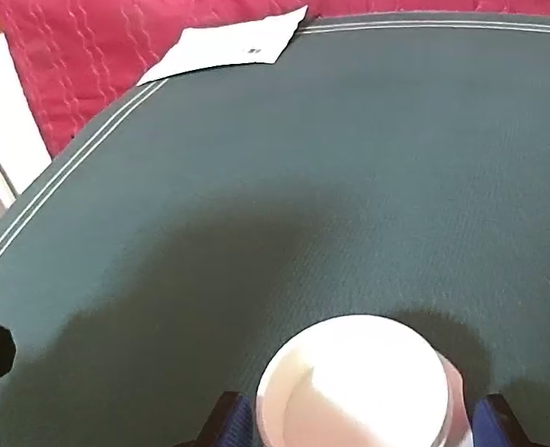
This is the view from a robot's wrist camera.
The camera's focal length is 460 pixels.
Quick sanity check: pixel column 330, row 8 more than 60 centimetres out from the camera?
no
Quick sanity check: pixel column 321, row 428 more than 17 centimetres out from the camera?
no
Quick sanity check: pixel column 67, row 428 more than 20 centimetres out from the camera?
no
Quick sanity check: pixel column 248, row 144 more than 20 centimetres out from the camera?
yes
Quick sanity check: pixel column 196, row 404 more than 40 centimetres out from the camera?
no
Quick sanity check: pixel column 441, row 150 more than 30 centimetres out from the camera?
no
